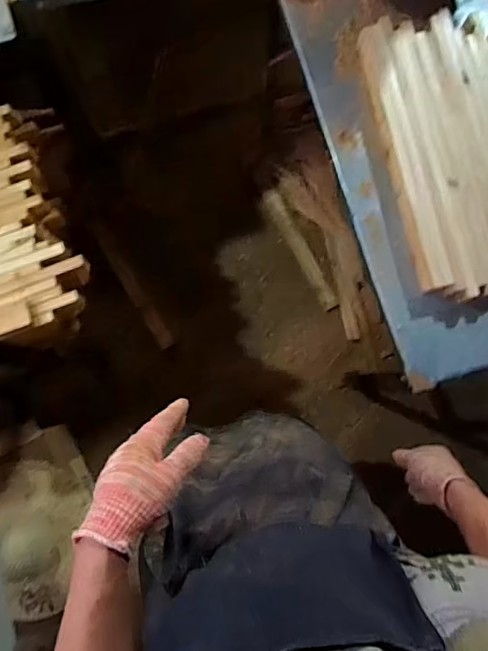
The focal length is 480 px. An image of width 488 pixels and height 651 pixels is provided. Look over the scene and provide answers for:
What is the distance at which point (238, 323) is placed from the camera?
59.96 inches

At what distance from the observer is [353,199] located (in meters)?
0.880

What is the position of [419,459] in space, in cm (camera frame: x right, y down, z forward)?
(26.4, 20.2, 72.2)

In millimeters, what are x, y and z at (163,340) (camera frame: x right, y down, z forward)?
(-255, 48, 1510)

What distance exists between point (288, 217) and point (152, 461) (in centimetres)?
115.9

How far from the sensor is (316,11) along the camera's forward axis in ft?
3.006

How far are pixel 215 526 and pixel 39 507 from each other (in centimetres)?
94.9

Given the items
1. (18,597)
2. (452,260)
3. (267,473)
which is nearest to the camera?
(267,473)

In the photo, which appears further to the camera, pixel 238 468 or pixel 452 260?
pixel 452 260

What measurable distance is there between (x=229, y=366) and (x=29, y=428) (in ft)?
2.039

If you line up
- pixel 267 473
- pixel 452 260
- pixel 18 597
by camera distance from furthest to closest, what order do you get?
pixel 18 597 → pixel 452 260 → pixel 267 473

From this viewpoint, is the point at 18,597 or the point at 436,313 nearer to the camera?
the point at 436,313

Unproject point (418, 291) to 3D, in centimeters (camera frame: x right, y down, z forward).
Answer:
(30.8, -6.1, 84.9)

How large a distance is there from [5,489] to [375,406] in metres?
1.086

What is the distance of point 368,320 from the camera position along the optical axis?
118.9 cm

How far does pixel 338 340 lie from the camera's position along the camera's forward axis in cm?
148.9

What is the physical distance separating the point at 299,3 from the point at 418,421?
1142mm

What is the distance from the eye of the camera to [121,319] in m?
1.491

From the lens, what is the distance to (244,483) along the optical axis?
0.673 meters

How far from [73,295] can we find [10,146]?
351 millimetres

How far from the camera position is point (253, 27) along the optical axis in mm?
1345

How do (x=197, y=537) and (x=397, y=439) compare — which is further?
(x=397, y=439)

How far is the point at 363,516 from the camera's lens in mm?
570
